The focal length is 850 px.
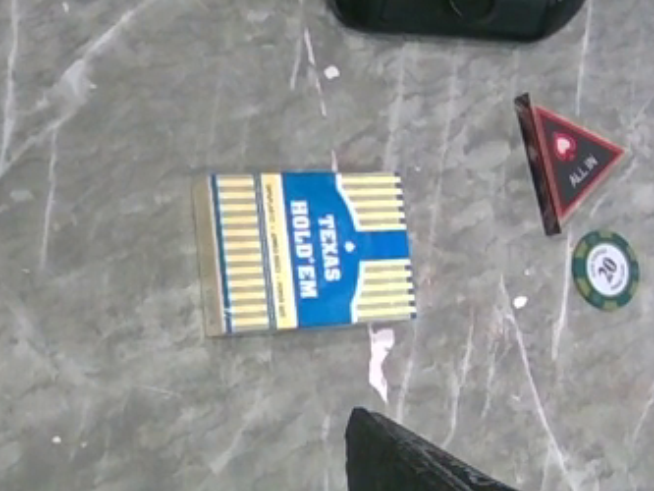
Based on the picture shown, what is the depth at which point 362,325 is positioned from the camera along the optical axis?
392 mm

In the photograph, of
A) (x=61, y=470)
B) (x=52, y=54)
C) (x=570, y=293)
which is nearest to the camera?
(x=61, y=470)

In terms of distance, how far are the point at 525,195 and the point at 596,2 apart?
4.67 inches

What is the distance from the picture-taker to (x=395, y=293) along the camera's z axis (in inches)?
14.87

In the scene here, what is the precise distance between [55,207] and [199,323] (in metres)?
0.077

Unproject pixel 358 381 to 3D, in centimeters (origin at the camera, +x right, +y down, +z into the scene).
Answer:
(1.3, 6.1, 38.6)

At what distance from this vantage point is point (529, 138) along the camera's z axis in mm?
454

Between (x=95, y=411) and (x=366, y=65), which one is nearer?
(x=95, y=411)

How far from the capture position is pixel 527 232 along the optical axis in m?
0.446

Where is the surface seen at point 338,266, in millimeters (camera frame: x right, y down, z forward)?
(3, 9, 367)

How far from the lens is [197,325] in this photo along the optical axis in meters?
0.354

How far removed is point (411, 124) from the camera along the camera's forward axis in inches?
16.74

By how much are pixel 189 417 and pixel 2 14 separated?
0.183 metres

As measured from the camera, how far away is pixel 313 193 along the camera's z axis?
0.368 metres

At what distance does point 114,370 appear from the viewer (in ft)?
1.091

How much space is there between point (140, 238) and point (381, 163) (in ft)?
0.408

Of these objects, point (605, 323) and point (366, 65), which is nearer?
point (366, 65)

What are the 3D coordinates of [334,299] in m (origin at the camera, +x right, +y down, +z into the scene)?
(0.002, 0.023, 0.363)

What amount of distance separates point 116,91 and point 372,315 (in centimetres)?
14.4

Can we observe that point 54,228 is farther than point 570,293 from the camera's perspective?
No

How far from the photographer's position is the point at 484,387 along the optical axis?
418 millimetres

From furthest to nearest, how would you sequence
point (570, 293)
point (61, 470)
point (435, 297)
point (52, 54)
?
point (570, 293)
point (435, 297)
point (52, 54)
point (61, 470)
